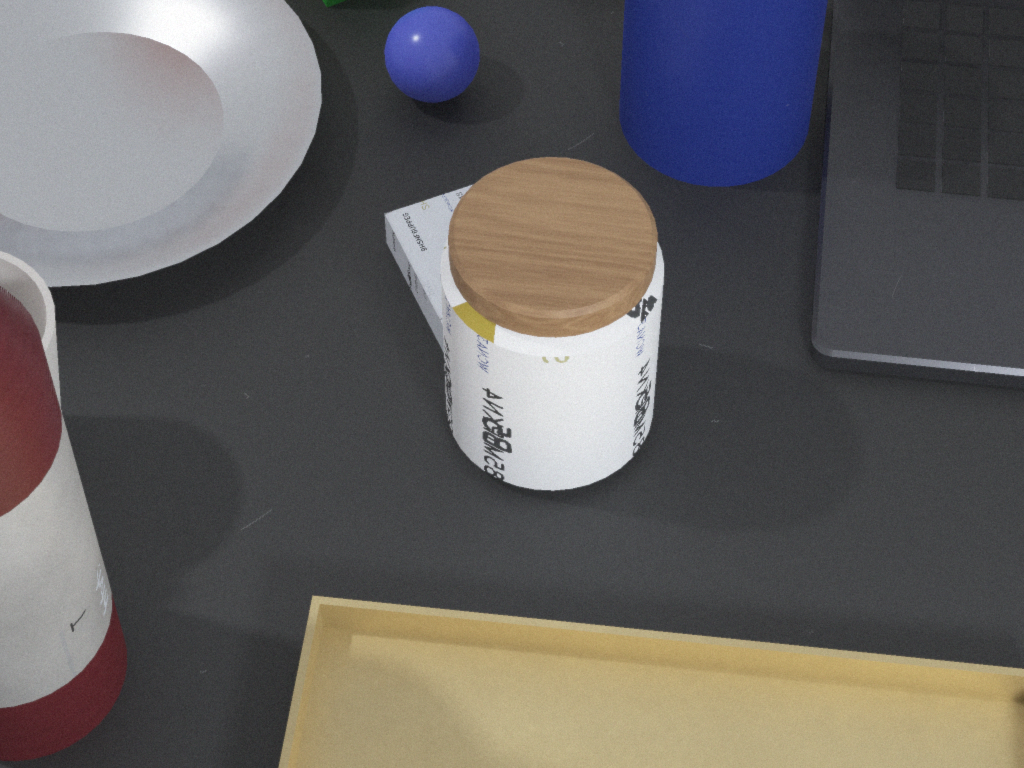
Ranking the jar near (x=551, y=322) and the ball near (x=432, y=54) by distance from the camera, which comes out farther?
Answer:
The ball lies farther out.
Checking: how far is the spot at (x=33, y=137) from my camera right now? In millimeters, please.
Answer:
The camera is 999 millimetres from the spot at (x=33, y=137).
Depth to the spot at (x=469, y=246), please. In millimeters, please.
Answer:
823 millimetres or so.
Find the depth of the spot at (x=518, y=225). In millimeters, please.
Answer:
Roughly 828 millimetres.
